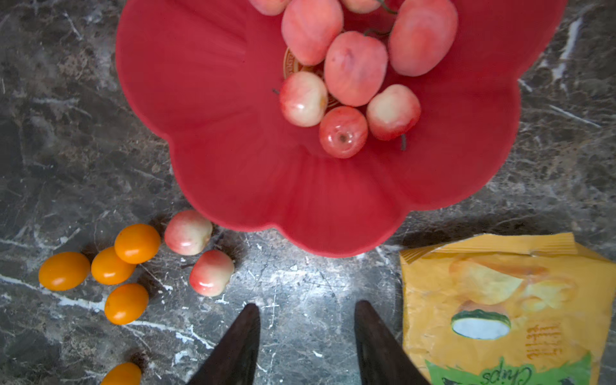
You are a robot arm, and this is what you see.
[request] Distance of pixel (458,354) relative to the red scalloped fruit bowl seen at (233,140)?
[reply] 24.3 centimetres
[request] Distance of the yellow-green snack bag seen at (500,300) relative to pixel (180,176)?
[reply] 24.8 centimetres
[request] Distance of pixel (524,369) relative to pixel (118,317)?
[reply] 34.6 centimetres
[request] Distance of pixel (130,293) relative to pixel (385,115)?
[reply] 26.2 centimetres
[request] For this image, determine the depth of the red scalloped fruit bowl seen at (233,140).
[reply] 17.0 centimetres
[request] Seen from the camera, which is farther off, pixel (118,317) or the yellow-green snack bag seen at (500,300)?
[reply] pixel (118,317)
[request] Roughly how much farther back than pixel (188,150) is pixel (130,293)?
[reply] 5.1 centimetres
